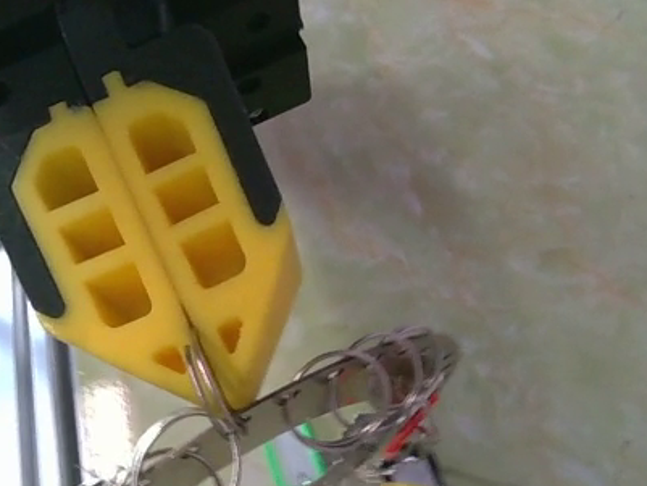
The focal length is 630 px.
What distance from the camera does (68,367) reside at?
30.4 cm

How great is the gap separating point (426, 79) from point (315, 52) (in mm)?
74

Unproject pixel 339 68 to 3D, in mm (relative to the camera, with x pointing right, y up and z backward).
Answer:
(9, 108, -401)

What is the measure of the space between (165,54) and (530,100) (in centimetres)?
30.0

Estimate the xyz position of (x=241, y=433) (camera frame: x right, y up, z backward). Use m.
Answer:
(-0.016, -0.037, -0.119)

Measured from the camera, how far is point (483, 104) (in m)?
0.376

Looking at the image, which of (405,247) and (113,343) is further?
(405,247)

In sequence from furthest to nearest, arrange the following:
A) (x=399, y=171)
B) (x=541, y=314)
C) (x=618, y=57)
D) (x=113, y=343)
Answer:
1. (x=618, y=57)
2. (x=399, y=171)
3. (x=541, y=314)
4. (x=113, y=343)

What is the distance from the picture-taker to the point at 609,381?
0.285 meters

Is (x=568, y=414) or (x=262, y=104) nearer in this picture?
(x=262, y=104)

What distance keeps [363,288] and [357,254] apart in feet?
0.066

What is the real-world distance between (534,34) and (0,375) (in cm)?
36.6

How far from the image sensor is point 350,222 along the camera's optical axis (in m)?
0.339

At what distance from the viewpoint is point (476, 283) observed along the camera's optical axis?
315 millimetres

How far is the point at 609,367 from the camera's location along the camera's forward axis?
28.9 centimetres

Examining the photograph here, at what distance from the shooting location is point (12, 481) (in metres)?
0.275

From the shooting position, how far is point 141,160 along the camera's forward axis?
0.383 ft

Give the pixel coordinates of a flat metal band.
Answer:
[334,398]
